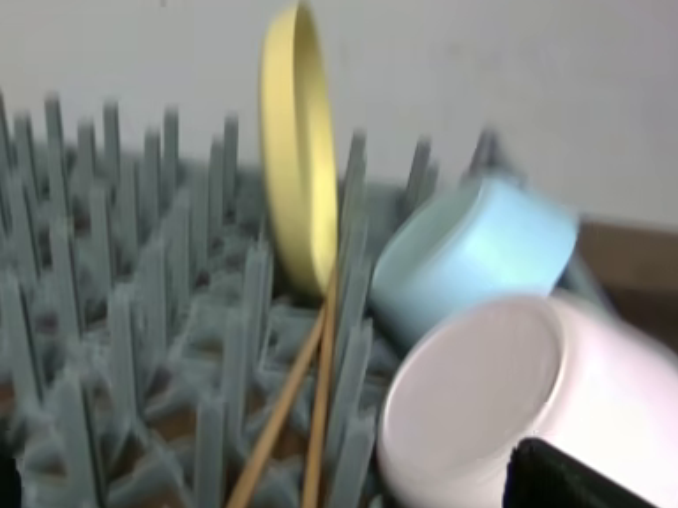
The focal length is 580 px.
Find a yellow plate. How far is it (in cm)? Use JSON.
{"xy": [292, 205], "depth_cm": 30.3}
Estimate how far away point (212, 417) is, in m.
0.205
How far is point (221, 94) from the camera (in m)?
0.577
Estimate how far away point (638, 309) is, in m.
0.442
